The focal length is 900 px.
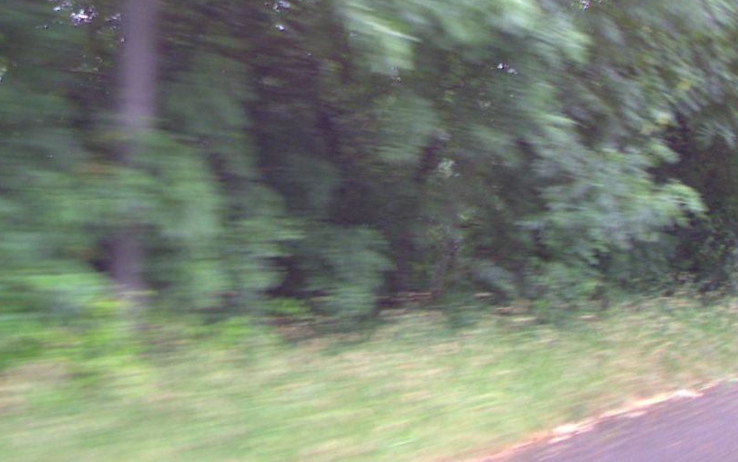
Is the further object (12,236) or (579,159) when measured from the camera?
(579,159)

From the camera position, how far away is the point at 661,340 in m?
8.78

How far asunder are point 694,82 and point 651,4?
2111 millimetres

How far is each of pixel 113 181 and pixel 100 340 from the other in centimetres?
99

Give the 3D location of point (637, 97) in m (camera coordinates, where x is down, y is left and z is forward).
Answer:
(-1.22, -2.44, 9.14)

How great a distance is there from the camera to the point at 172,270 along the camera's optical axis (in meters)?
6.28

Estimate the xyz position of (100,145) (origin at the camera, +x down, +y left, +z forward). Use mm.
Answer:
(-592, 1902, 6161)

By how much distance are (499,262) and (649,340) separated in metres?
1.73

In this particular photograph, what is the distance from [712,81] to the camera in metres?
11.4

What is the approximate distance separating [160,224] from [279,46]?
2899 millimetres

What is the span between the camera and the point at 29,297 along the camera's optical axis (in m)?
4.88

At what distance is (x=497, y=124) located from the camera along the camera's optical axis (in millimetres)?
7664

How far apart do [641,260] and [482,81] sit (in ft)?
19.2

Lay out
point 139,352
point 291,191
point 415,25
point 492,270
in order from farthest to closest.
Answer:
point 492,270, point 291,191, point 415,25, point 139,352

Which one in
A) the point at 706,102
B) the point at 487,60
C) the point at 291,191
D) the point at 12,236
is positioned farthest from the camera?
the point at 706,102

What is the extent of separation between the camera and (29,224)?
17.2 feet

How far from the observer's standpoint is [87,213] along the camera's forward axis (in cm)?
555

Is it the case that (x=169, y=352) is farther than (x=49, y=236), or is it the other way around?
(x=169, y=352)

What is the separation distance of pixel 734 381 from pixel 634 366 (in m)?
1.79

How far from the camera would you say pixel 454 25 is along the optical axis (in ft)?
22.0

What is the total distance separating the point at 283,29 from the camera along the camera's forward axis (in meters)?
7.24

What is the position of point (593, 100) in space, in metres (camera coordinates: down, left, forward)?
(-1.19, -2.07, 9.17)

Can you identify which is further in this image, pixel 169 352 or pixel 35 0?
pixel 169 352
